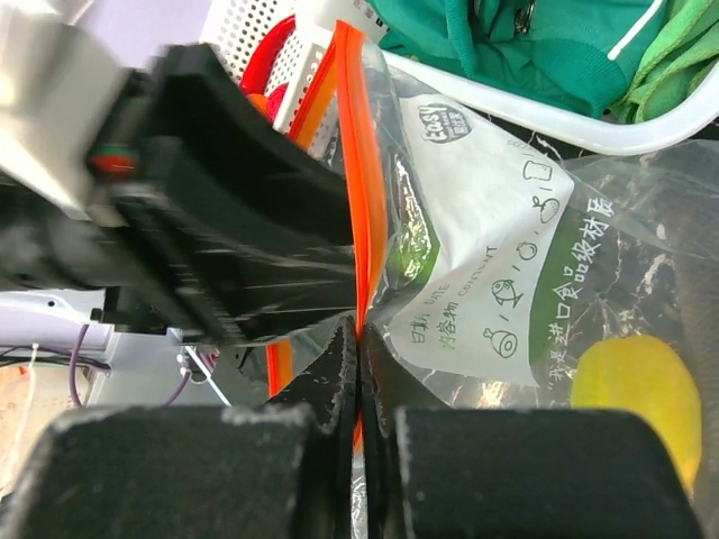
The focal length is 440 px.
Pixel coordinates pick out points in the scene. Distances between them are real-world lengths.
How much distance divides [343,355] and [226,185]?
0.335 feet

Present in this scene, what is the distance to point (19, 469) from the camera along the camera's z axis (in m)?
0.74

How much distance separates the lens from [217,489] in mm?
31

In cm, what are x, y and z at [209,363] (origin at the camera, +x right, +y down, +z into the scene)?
(-19.9, 11.4, 56.4)

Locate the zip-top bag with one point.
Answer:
(495, 280)

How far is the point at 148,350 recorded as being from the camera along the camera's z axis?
2.241 ft

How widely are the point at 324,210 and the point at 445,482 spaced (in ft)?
0.55

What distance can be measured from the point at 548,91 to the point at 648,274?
0.13 meters

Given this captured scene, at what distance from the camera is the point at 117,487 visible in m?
0.03

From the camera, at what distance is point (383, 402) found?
0.267 ft

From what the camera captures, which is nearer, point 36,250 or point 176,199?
point 176,199

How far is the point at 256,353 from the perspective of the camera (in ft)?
1.63

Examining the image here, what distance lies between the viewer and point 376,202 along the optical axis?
0.13 m

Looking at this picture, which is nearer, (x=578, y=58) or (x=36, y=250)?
(x=36, y=250)

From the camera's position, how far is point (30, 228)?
6.13 inches

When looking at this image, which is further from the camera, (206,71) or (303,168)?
(303,168)

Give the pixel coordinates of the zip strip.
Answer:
[357,225]

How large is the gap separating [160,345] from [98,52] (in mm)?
603

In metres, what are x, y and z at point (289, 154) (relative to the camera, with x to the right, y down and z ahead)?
(-0.030, -0.049, 0.178)
